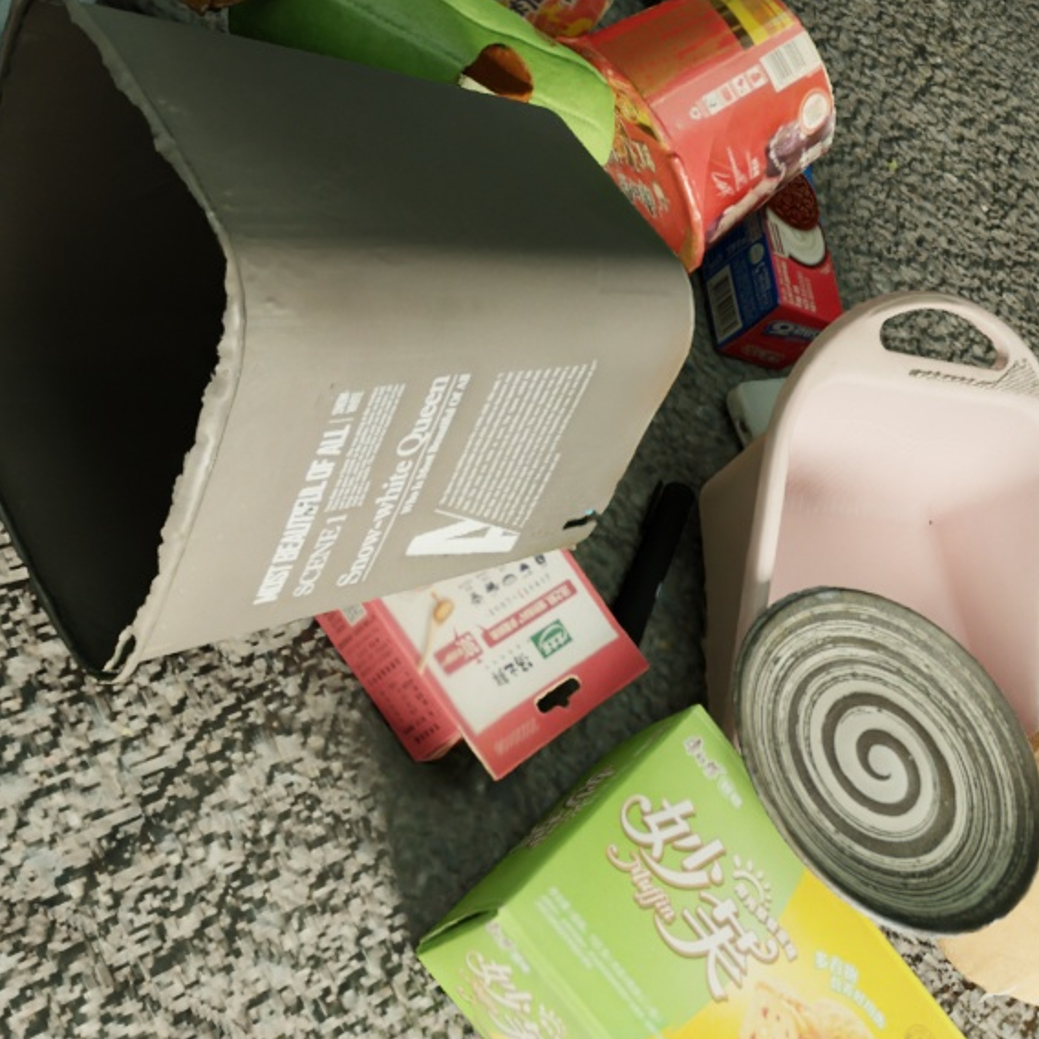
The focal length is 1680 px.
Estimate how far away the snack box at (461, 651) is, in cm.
74.9
